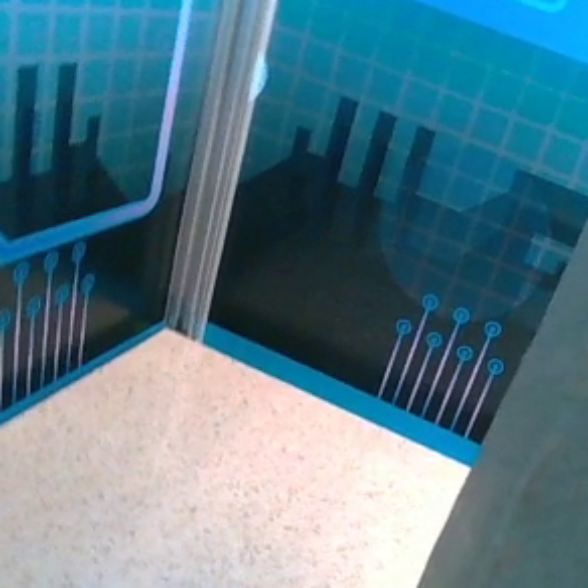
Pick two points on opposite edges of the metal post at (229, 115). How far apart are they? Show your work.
True size ≈ 5.1 cm
Edge pixels: (201, 110), (250, 119)
Apparent size = sqrt((250 - 201)^2 + (119 - 110)^2) = 50 px
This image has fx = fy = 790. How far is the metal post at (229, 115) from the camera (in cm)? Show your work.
Depth = focal length * true size / apparent size = 790 * 5.1 / 50 = 80.6 cm
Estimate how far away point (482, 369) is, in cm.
86.0
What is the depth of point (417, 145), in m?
0.79
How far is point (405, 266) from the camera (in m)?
0.84
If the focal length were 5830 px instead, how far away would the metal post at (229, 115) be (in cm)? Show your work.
Depth = focal length * true size / apparent size = 5830 * 5.1 / 50 = 594.7 cm
